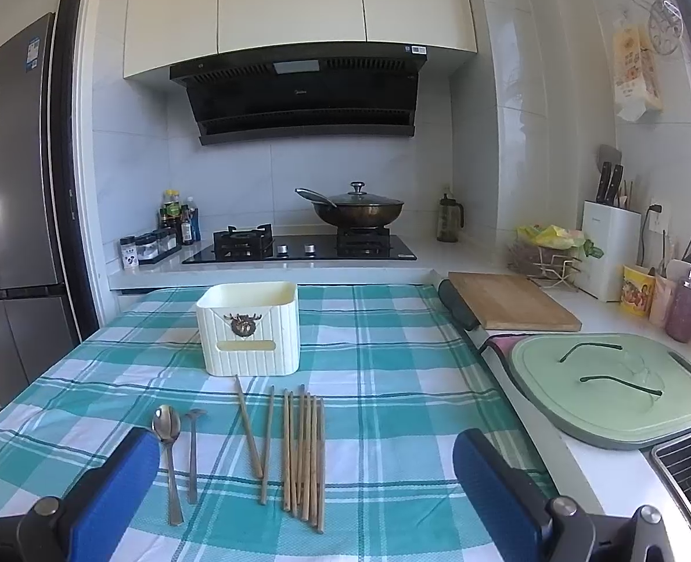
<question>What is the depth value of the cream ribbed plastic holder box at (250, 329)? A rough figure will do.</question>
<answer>53 centimetres</answer>
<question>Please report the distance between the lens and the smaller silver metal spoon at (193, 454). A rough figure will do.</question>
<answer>37 centimetres</answer>
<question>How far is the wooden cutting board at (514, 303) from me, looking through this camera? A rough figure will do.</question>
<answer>67 centimetres</answer>
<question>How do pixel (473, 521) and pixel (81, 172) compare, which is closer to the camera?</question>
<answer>pixel (473, 521)</answer>
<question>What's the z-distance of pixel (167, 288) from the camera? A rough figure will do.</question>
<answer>100 centimetres</answer>
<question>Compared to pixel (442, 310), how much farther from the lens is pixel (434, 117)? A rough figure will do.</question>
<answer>58 centimetres</answer>
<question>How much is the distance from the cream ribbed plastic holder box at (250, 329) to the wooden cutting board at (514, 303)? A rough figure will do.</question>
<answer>51 centimetres</answer>
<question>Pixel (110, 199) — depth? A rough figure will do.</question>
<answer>99 centimetres</answer>
